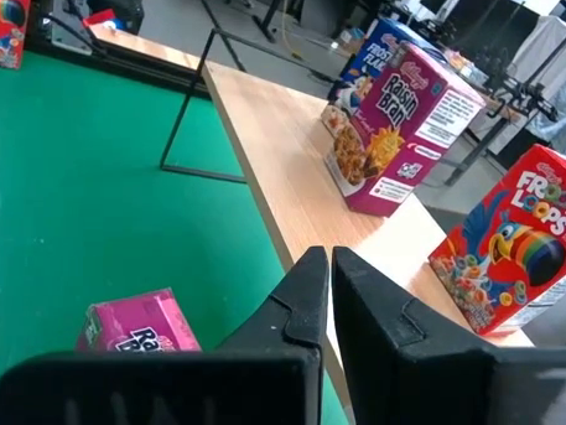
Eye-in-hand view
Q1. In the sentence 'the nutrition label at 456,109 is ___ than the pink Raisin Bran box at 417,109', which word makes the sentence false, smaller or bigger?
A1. bigger

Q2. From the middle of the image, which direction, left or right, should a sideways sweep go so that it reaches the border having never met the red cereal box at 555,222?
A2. left

